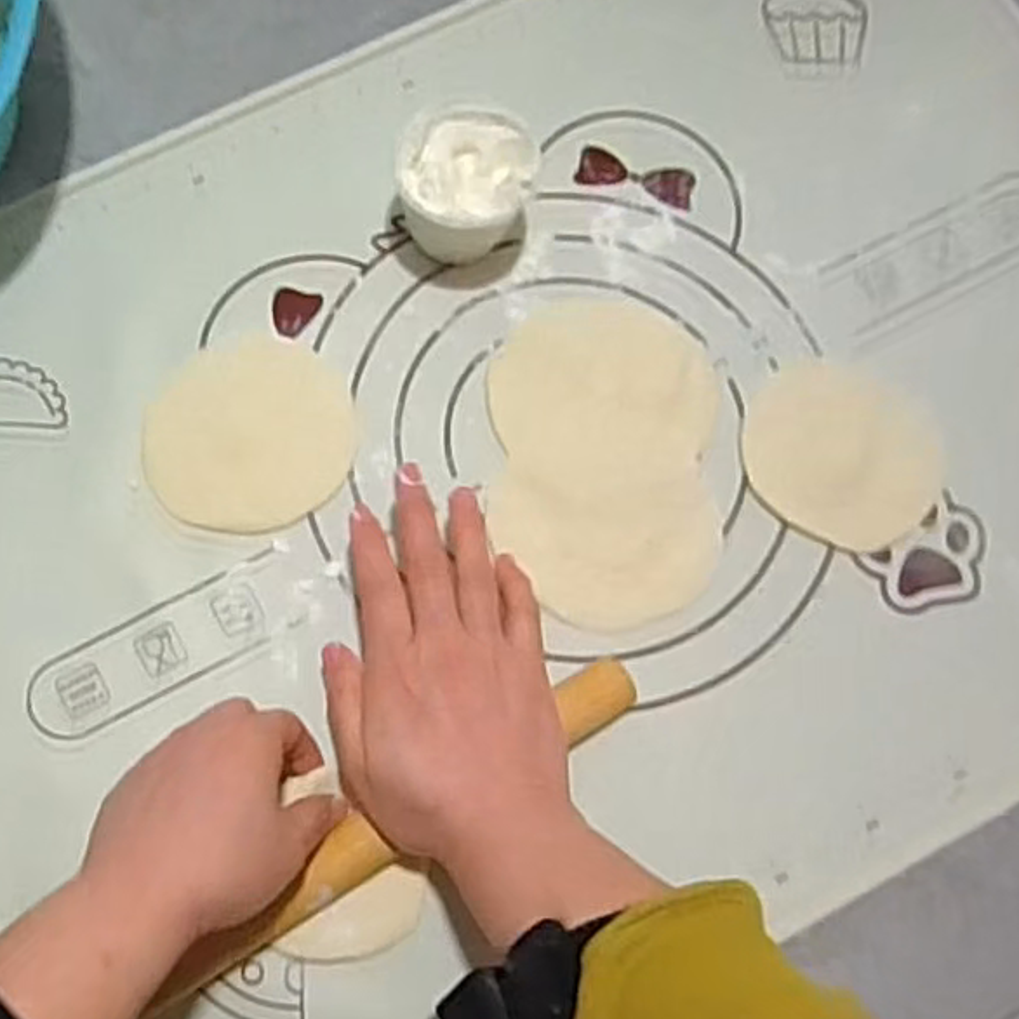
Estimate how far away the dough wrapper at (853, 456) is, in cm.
52.3
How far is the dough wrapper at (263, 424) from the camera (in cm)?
51.6
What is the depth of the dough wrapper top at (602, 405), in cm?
52.4
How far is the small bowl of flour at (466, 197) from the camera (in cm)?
51.9
